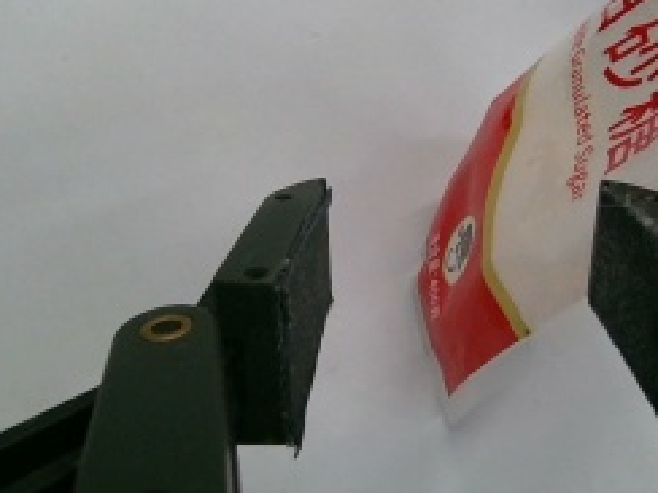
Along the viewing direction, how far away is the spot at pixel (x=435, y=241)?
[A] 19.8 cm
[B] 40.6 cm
A
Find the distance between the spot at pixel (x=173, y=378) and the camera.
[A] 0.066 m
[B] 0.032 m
A
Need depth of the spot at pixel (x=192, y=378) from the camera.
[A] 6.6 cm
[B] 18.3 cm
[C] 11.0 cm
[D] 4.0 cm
A
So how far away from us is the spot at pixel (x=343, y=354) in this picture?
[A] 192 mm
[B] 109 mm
A
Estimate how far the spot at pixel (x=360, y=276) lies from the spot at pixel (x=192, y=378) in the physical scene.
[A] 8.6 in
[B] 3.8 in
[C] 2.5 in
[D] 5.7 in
D
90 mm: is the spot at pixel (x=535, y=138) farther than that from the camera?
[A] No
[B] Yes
B
